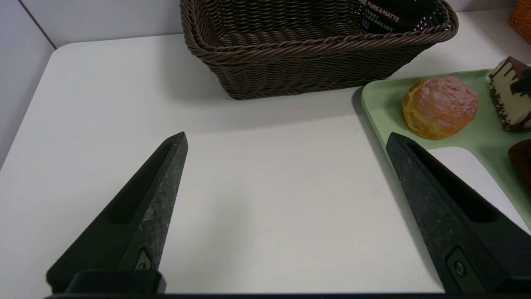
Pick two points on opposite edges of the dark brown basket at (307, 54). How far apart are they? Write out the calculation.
Real span ~ 25.7 cm
Edge pixels: (189, 49), (425, 49)
Span in pixels = 425 - 189 = 236 px
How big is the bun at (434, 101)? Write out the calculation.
Real span ~ 7.0 cm
Edge pixels: (419, 81), (458, 131)
Span in pixels = sqrt((458 - 419)**2 + (131 - 81)**2) = 63 px
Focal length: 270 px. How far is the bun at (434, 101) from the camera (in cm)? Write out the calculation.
Distance = focal length * real span / span in pixels = 270 * 7.0 / 63 = 30.0 cm
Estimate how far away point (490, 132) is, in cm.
32.1
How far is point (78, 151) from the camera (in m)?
0.31
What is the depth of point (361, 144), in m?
0.31
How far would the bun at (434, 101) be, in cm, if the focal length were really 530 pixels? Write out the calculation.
Distance = focal length * real span / span in pixels = 530 * 7.0 / 63 = 58.9 cm
